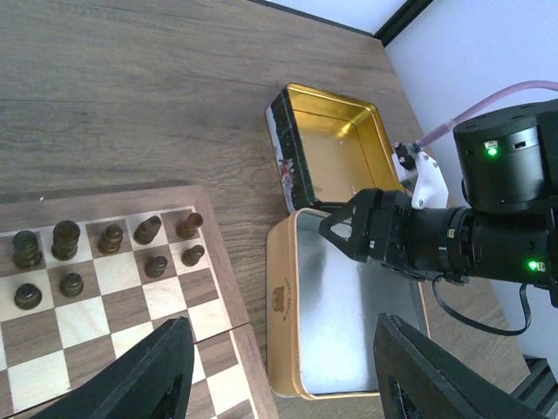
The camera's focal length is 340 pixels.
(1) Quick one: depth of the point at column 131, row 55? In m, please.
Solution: 0.391
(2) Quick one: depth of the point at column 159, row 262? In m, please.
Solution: 0.270
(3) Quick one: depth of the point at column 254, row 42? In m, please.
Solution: 0.516
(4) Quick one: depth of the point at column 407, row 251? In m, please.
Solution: 0.300
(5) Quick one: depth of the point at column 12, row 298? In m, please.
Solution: 0.233
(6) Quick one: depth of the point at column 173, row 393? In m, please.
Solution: 0.081
